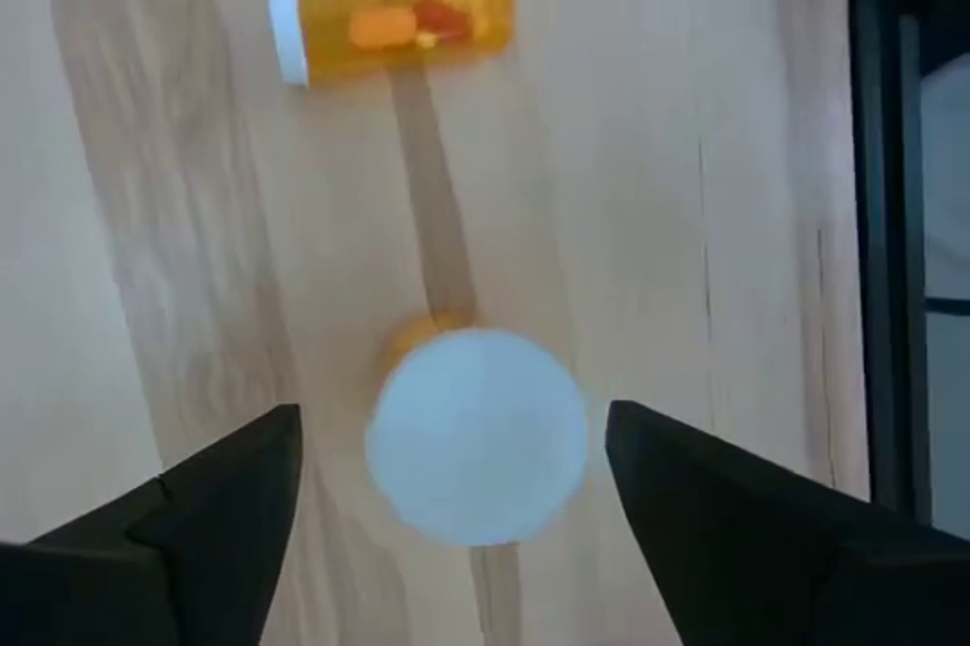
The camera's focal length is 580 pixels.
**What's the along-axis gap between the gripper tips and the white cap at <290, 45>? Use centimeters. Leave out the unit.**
7.2

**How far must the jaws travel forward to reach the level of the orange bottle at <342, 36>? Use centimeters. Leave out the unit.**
7.5

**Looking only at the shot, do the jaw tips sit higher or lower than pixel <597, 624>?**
higher

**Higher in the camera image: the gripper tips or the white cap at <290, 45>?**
the white cap at <290, 45>

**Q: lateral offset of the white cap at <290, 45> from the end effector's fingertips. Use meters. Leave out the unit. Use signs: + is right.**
-0.040

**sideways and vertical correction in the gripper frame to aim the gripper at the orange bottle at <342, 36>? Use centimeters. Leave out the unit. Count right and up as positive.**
[-2.6, 7.6]

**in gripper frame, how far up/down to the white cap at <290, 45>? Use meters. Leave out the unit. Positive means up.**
0.073

